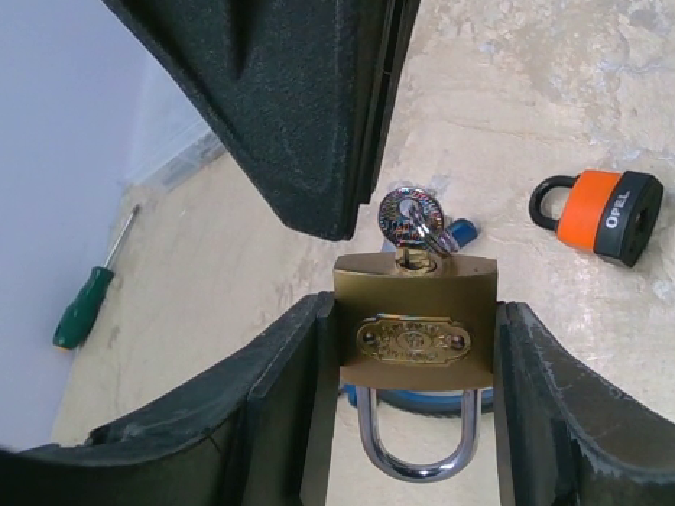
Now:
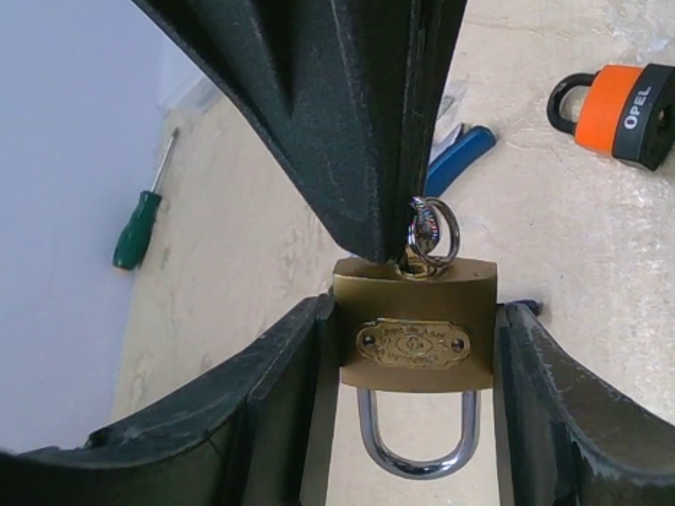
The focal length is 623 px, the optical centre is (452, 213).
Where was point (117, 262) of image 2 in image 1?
[58, 340]
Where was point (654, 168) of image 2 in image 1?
[631, 265]
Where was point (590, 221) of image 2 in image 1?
[570, 313]
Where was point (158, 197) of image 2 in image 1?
[111, 273]
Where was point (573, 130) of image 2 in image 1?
[554, 227]
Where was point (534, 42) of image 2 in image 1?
[515, 145]
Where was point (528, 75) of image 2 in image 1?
[509, 175]
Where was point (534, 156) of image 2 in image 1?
[514, 250]
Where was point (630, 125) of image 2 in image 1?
[611, 224]
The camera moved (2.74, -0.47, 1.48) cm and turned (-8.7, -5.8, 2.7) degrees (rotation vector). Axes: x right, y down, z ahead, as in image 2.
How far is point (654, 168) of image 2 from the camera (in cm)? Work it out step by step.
Match in image 1: (631, 265)
Lens distortion: small
Without the rotation = (631, 265) rotated by (8.7, 5.8, -2.7) degrees = (702, 160)
Shift in x = 702 - 654 = 48 px
Pixels from centre = 702 - 452 = 250 px
Depth = (focal length * move right - pixels from centre * move ahead) / shift = (623 * 2.74 - 250 * 1.48) / 48 = (1707.02 - 370) / 48 = 1337.02 / 48 = 27.9 cm
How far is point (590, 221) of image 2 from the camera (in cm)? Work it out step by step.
Match in image 1: (570, 313)
Lens distortion: small
Without the rotation = (570, 313) rotated by (8.7, 5.8, -2.7) degrees = (638, 212)
Shift in x = 638 - 590 = 48 px
Pixels from centre = 638 - 452 = 186 px
Depth = (focal length * move right - pixels from centre * move ahead) / shift = (623 * 2.74 - 186 * 1.48) / 48 = (1707.02 - 275.28) / 48 = 1431.74 / 48 = 29.8 cm
